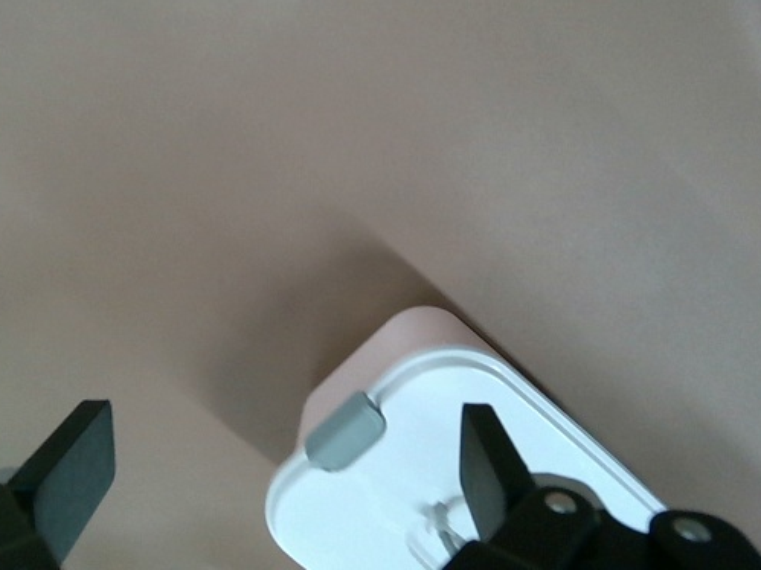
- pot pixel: no pot visible
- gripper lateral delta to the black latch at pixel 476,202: black latch not found
